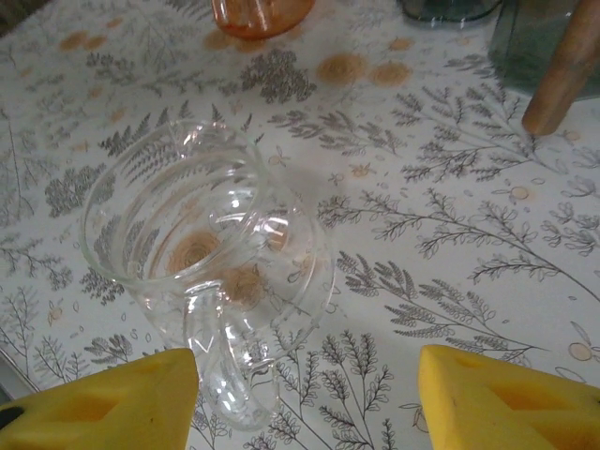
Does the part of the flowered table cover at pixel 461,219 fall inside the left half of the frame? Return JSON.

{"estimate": "no"}

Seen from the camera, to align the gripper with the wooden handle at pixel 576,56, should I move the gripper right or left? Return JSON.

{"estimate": "right"}

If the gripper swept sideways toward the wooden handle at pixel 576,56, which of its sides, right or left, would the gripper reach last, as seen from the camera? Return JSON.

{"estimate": "right"}

